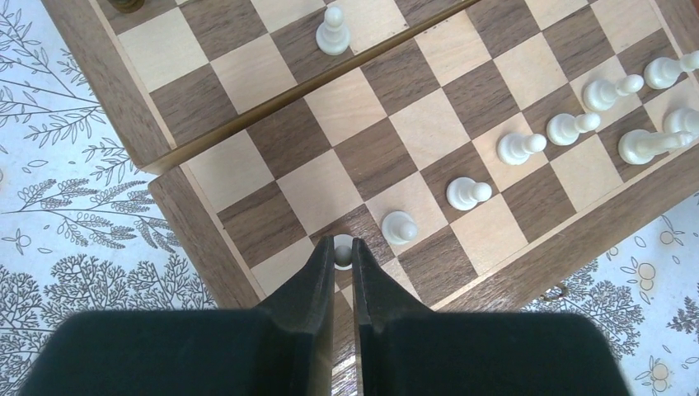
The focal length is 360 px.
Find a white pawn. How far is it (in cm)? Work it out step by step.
Location: (333, 36)
Endpoints: (316, 31), (349, 31)
Span in the image = 349 − 316 = 33 px
Physical span ≈ 1.5 cm
Depth = focal length × physical span ÷ span in the image = 360 × 1.5 ÷ 33 = 16.4 cm
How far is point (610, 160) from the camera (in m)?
0.18
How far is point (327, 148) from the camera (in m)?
0.17
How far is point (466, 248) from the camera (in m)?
0.17
